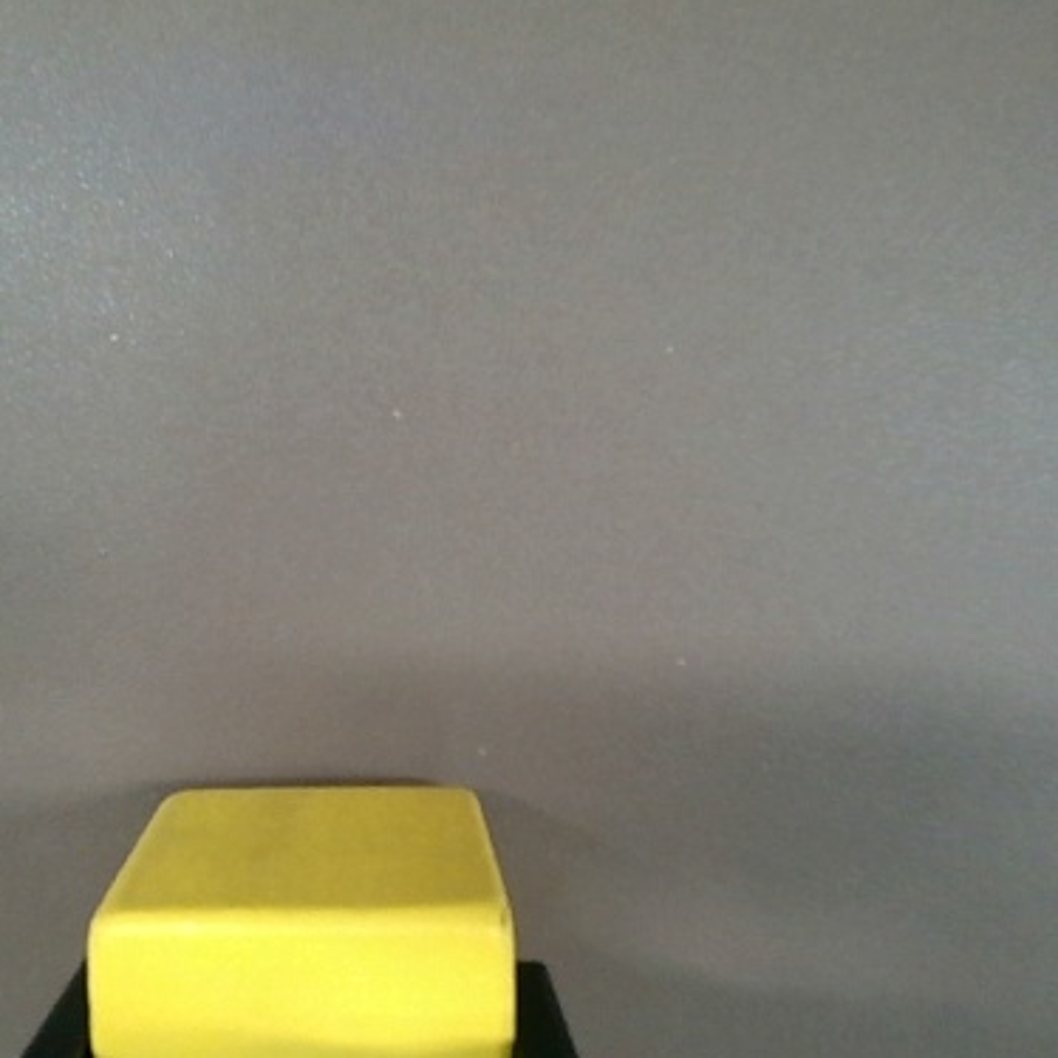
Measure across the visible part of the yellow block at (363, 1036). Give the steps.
Real size ≈ 4.9 cm
Edge pixels: (92, 1040), (511, 1035)
Size in pixels = sqrt((511 - 92)^2 + (1040 - 1035)^2) = 419 px
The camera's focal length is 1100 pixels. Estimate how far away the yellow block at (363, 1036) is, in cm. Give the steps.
Distance = focal length * real size / size in pixels = 1100 * 4.9 / 419 = 12.9 cm
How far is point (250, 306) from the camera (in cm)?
16.8
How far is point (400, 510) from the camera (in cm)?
17.2
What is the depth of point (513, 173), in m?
0.165
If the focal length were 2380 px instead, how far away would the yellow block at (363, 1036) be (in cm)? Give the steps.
Distance = focal length * real size / size in pixels = 2380 * 4.9 / 419 = 27.8 cm
